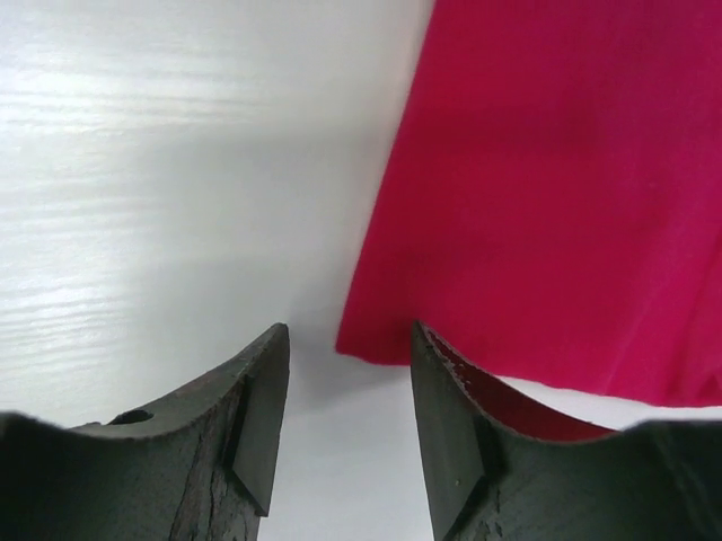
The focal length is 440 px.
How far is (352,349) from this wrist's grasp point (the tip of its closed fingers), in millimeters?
15

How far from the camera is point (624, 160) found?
0.563ft

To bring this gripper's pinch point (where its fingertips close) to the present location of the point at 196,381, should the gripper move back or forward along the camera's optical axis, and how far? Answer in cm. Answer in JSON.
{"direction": "back", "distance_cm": 5.4}

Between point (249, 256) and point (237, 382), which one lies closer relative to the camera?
point (237, 382)

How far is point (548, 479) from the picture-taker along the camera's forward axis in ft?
0.16

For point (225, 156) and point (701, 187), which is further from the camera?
point (701, 187)

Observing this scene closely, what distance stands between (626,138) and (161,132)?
0.546 feet

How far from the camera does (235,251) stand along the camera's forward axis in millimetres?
140

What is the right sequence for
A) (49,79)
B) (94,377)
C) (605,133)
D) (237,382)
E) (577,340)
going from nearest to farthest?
1. (237,382)
2. (49,79)
3. (94,377)
4. (605,133)
5. (577,340)

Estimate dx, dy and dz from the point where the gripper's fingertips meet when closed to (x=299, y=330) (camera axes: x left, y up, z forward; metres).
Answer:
(0.018, 0.001, 0.005)

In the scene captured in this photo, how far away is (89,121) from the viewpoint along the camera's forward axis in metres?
0.12

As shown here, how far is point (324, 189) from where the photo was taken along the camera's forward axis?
0.14 meters

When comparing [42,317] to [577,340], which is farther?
[577,340]

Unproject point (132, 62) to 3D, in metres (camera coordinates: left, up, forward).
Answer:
(0.062, 0.058, 0.119)

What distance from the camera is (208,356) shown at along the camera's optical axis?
0.15 metres

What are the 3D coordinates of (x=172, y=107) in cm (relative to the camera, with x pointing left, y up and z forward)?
(5.4, 4.7, 12.4)

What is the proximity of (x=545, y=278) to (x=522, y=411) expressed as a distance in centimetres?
10.7

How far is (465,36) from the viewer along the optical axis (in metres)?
0.14

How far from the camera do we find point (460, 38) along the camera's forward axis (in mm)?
143

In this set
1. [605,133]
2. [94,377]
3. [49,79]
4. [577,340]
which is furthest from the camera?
[577,340]

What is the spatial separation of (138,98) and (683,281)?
9.09 inches

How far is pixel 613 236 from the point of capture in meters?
0.18

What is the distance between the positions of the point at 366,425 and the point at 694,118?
18.1 cm

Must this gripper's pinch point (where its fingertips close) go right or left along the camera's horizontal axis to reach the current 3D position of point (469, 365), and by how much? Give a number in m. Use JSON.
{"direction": "right", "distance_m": 0.030}

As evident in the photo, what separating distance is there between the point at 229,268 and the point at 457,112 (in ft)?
0.30

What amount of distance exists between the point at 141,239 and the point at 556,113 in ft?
0.48

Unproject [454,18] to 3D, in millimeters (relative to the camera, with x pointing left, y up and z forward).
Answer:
(-30, 83, 141)
